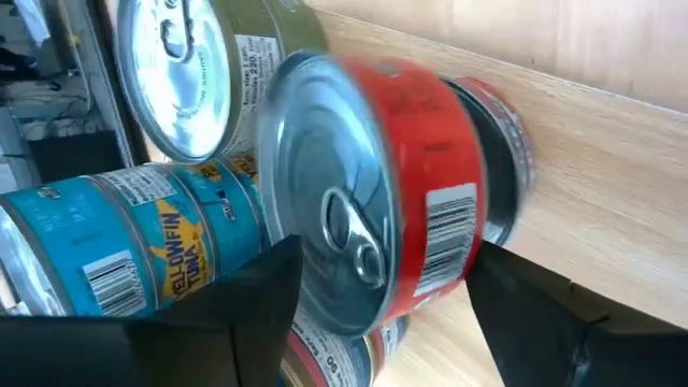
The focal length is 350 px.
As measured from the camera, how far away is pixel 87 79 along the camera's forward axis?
8.658 feet

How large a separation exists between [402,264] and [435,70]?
0.319ft

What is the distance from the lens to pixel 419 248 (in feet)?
0.28

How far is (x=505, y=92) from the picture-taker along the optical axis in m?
0.13

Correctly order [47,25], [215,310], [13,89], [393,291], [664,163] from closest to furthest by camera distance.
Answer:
[215,310]
[393,291]
[664,163]
[47,25]
[13,89]

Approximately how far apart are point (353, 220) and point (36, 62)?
12.885 ft

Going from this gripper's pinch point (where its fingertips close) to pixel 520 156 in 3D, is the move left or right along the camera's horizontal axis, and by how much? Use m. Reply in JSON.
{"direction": "right", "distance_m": 0.052}

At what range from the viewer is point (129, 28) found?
0.16 m

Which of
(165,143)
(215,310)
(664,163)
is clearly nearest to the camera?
(215,310)

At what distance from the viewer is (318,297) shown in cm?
11.3

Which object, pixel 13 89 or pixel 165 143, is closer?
pixel 165 143

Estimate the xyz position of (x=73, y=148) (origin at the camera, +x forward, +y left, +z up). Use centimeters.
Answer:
(249.1, 198.4, 35.3)

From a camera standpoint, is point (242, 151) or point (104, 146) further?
point (104, 146)

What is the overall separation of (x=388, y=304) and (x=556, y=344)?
0.04 m

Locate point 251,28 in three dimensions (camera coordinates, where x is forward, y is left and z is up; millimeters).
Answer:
(139, 39, 68)

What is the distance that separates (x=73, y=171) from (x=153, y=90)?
9.714 feet

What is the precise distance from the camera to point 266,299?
8.0cm

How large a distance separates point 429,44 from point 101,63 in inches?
16.10

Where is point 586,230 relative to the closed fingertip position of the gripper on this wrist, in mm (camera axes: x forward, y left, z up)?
(21, -81, 7)

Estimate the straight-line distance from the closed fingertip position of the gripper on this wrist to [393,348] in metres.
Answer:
0.10

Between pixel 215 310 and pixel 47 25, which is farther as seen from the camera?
pixel 47 25

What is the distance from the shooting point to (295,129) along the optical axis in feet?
0.35

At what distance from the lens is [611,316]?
0.06 meters

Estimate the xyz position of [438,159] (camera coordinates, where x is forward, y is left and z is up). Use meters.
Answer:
(0.084, -0.022, 0.009)

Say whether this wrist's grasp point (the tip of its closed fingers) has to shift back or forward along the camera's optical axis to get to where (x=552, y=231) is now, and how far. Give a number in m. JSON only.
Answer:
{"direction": "forward", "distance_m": 0.028}

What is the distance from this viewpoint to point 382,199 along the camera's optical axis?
0.08 m

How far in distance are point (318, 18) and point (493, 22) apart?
0.283 ft
